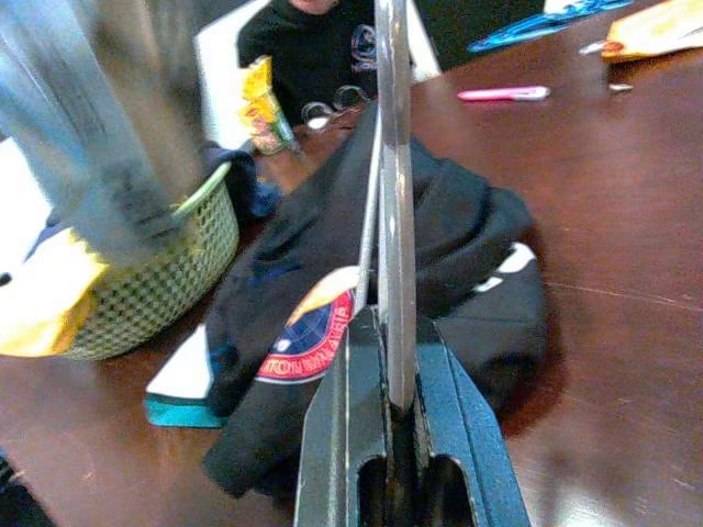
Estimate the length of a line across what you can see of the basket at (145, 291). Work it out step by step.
Real span ≈ 20.3 cm
Edges: (74, 358), (233, 210)
Span in pixels = √((233 - 74)² + (358 - 210)²) = 217 px
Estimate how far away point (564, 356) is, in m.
0.20
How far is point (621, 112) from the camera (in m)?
0.33
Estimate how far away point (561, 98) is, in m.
0.40
